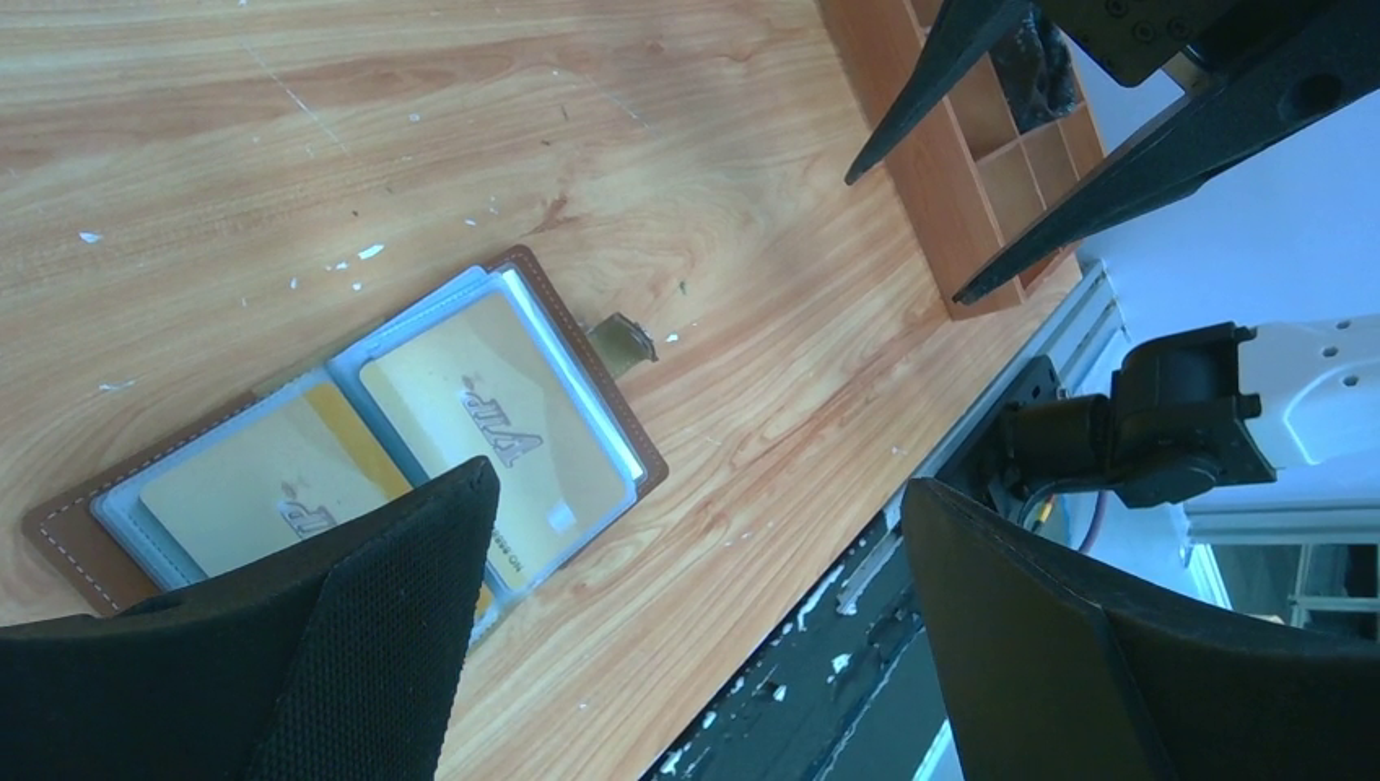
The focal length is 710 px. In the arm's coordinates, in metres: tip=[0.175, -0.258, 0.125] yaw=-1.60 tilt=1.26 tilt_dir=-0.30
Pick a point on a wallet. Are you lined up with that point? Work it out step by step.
Wallet: pixel (409, 370)
Going straight down, the gripper lands at: (475, 525)
Error right in the picture ≈ -0.034 m
Error up in the picture ≈ 0.043 m
Picture right, in the arm's axes = (cos(yaw), sin(yaw)) = (cos(-1.60), sin(-1.60)) = (-0.029, -1.000)
Picture up, in the arm's axes = (-sin(yaw), cos(yaw)) = (1.000, -0.029)
Move = error right × picture right + error up × picture up = -0.034 × (-0.029, -1.000) + 0.043 × (1.000, -0.029) = (0.044, 0.033) m
Target = tip + move = (0.175, -0.258) + (0.044, 0.033) = (0.219, -0.225) m
Length of the move = √(0.044² + 0.033²) = 0.055 m
Lined up (within 0.02 m)? 0.055 ≥ 0.02, so no
